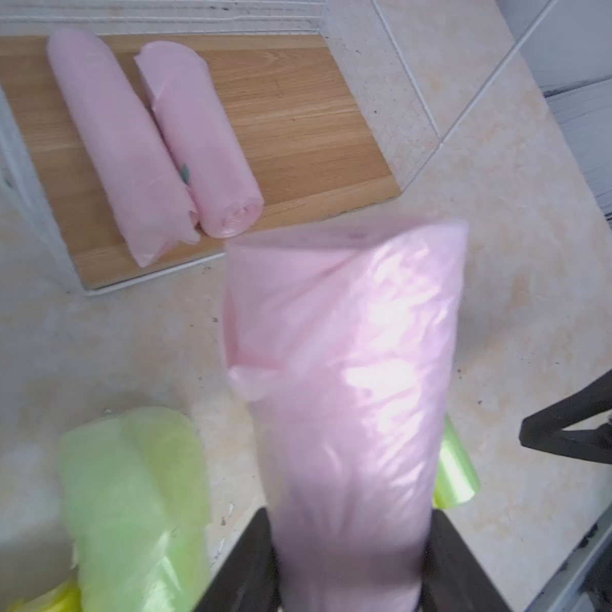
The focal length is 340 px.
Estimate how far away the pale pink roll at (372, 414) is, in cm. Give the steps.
Physical span ≈ 3.9 cm
Opposite edges: (249, 411), (443, 416)
Apparent span = √((443 - 249)² + (416 - 411)²) = 194 px
Depth = focal length · physical span / apparent span = 340 · 3.9 / 194 = 6.8 cm
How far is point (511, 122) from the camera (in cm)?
48.7
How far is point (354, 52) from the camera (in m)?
0.384
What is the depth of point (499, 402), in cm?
35.6
